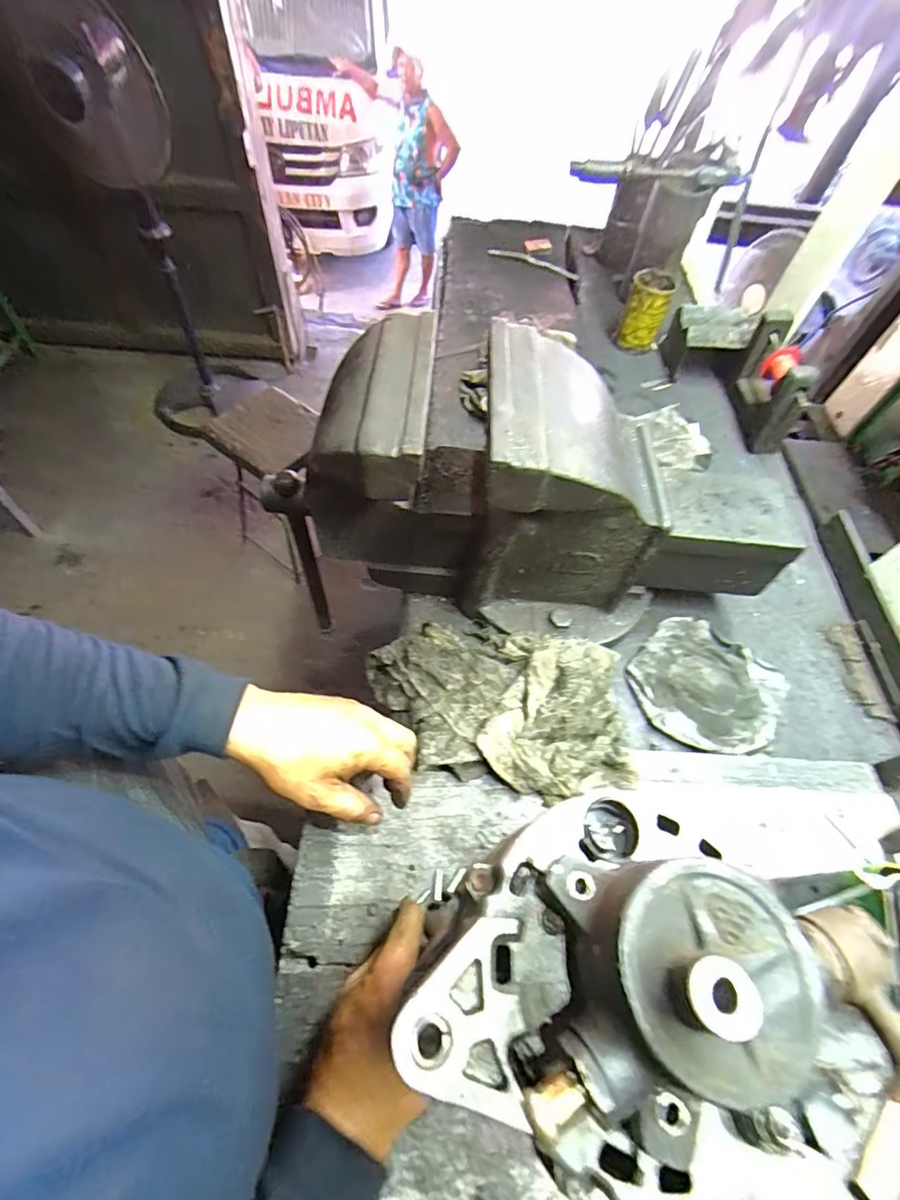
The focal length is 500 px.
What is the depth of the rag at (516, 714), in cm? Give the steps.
Opposite edges: (373, 697), (624, 728)
Physical span ≈ 26.0 cm
Span in pixels = √((624 - 373)² + (728 - 697)²) = 253 px
Distance = focal length · physical span / span in pixels = 500 · 26.0 / 253 = 51.4 cm
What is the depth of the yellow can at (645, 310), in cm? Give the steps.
Opposite edges: (658, 269), (634, 352)
Physical span ≈ 15.8 cm
Span in pixels = √((658 - 634)² + (352 - 269)²) = 86 px
Distance = focal length · physical span / span in pixels = 500 · 15.8 / 86 = 91.9 cm
